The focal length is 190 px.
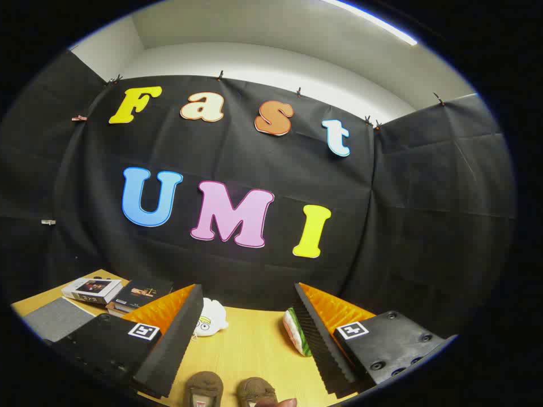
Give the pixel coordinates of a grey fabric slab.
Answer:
(57, 319)

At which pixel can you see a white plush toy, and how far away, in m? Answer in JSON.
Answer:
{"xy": [210, 318], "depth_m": 0.467}

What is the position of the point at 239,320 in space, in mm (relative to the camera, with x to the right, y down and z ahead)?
(-115, 539, 600)

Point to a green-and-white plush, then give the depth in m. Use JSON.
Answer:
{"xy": [296, 331], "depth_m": 0.455}

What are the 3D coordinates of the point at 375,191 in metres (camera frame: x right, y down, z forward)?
(0.636, -0.090, 1.003)

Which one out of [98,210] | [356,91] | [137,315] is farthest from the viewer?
[356,91]

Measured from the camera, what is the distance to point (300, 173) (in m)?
0.922

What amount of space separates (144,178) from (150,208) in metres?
0.176

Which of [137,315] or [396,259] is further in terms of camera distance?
[396,259]

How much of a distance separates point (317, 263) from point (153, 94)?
148.5cm

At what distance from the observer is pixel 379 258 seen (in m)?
0.831

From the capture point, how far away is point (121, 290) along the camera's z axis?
0.413 meters

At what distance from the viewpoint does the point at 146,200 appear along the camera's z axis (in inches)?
29.31

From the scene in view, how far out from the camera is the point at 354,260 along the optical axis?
98.5 cm

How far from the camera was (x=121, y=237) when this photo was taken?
697 mm

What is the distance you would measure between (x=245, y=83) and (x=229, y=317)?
1.389m

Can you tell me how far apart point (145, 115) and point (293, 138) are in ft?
2.774

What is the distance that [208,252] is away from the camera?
2.609 feet

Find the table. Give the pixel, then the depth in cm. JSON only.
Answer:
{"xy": [246, 345], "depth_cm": 44.1}

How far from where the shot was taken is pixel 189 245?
2.552 ft
